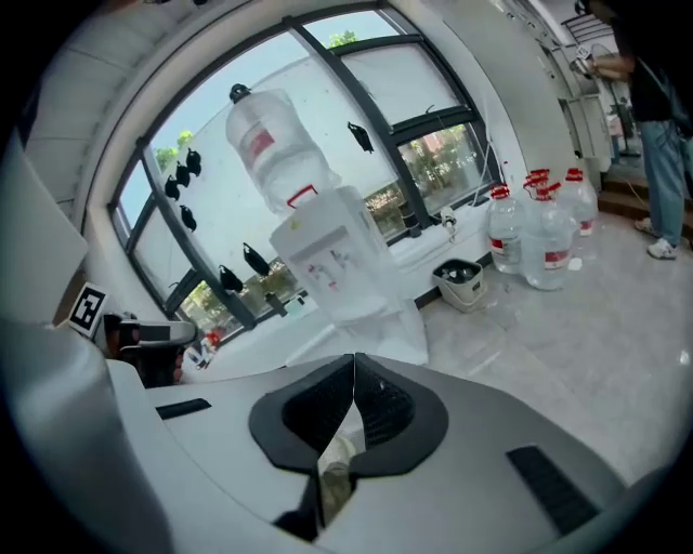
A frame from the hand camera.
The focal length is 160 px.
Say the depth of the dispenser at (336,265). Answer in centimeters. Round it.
56 cm
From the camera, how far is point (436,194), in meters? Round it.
1.14 m
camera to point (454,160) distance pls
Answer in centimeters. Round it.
106 cm
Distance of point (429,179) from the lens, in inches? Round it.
43 in
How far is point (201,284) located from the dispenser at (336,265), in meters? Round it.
1.46 m
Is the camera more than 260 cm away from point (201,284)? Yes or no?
no
